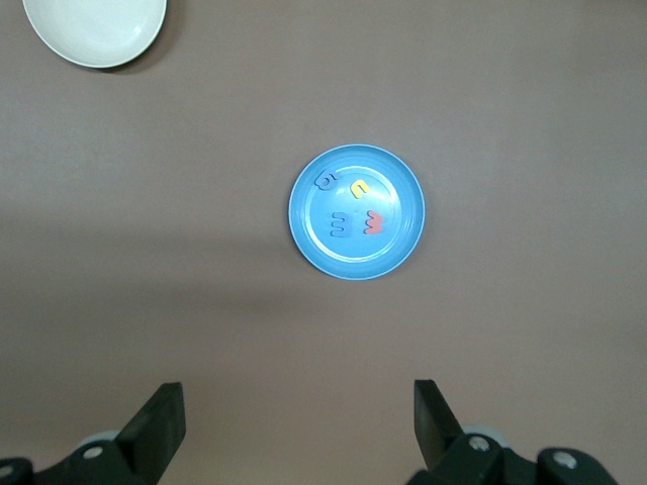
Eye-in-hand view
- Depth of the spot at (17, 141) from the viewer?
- 580 mm
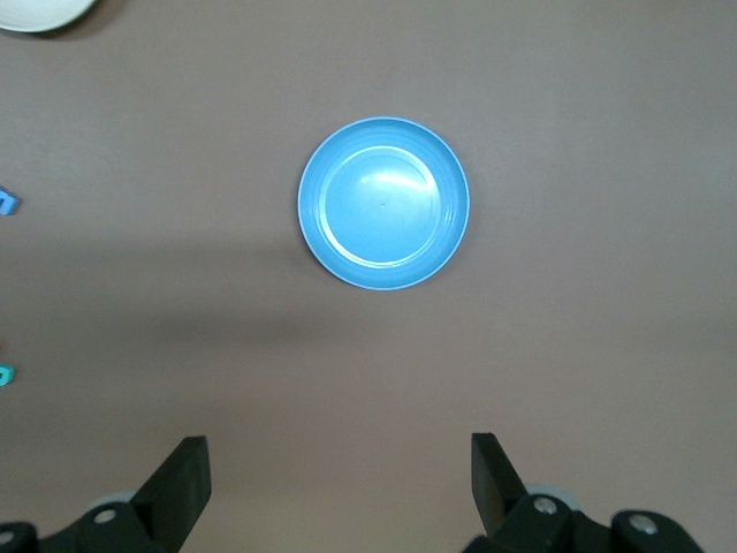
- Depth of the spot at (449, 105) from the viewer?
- 517 mm
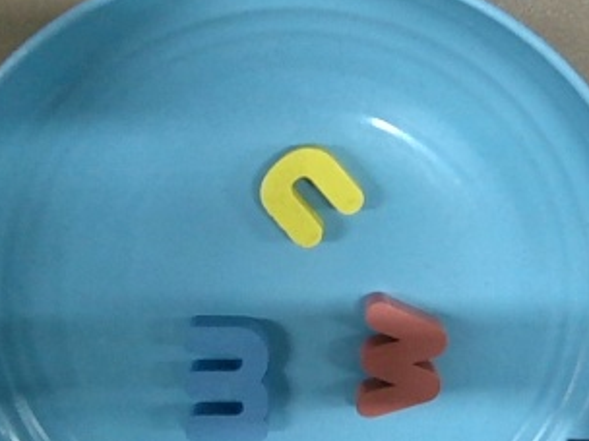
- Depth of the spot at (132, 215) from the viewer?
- 211 mm
